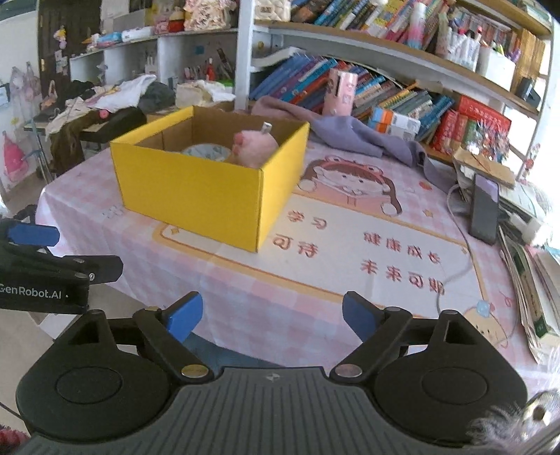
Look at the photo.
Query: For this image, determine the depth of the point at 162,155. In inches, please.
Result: 11.1
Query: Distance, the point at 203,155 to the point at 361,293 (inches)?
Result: 13.0
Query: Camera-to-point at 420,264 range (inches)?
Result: 13.4
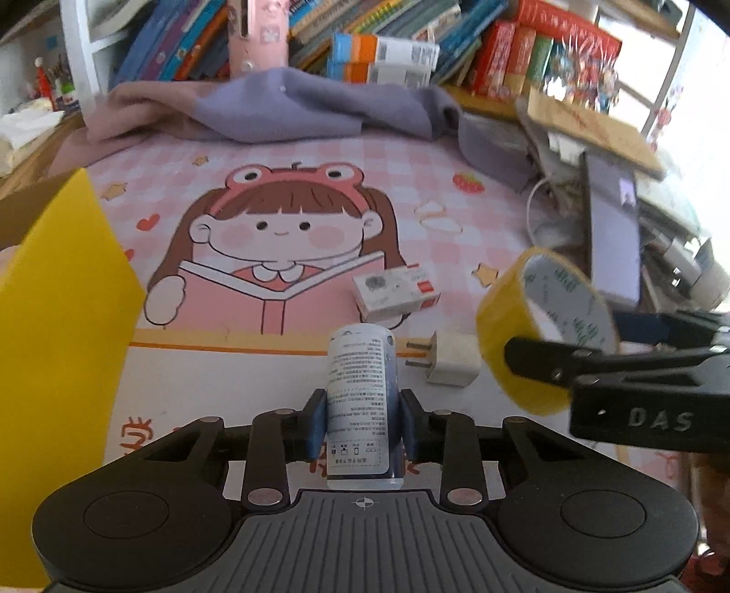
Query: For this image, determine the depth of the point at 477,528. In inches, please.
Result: 1.9
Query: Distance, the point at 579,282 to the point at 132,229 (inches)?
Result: 14.3
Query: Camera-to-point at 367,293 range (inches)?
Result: 8.7
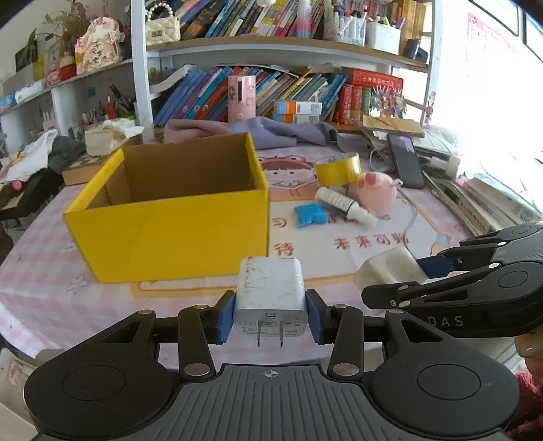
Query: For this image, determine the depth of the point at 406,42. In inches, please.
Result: 22.5
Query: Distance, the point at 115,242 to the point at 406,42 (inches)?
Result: 37.6
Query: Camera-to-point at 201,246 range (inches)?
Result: 11.0
